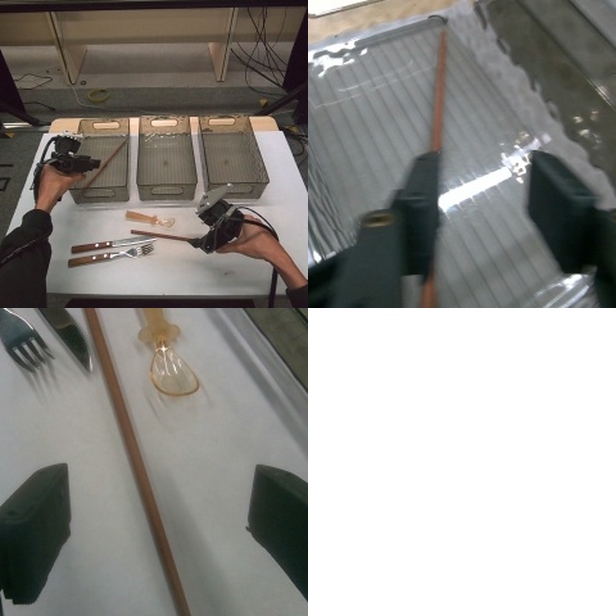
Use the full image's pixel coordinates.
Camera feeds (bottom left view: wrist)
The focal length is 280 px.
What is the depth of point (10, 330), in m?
0.190
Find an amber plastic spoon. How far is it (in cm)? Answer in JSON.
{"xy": [171, 371], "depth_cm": 17.9}
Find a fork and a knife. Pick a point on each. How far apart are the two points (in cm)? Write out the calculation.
Fork: pixel (19, 338), depth ≈ 18.8 cm
Knife: pixel (67, 333), depth ≈ 18.7 cm
Difference across the image ≈ 3.3 cm
Depth difference = 18.8 - 18.7 = 0.1 cm
Straight-line distance = sqrt(difference across the image^2 + depth difference^2) = sqrt(3.3^2 + 0.1^2) = 3.3 cm
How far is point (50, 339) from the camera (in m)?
0.188
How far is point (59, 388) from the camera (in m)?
0.178
